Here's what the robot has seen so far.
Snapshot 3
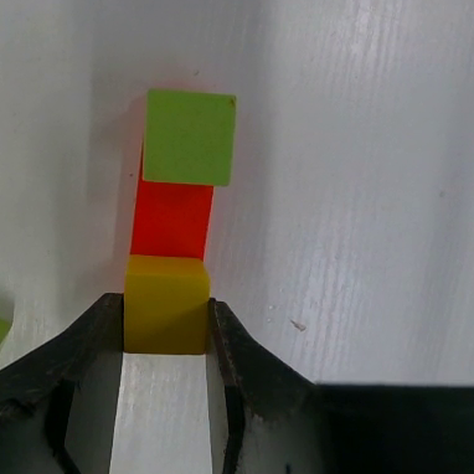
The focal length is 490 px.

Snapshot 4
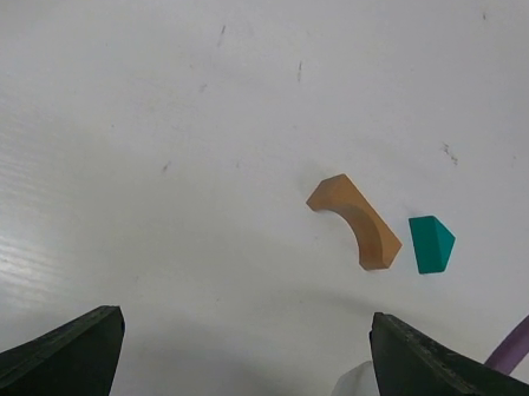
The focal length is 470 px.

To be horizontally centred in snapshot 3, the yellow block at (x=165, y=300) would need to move right.
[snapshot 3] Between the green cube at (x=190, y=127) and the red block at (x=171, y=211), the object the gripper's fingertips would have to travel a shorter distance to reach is the red block.
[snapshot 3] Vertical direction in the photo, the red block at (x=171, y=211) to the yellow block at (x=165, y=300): down.
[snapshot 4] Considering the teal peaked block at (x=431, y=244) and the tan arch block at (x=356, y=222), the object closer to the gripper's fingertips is the tan arch block.
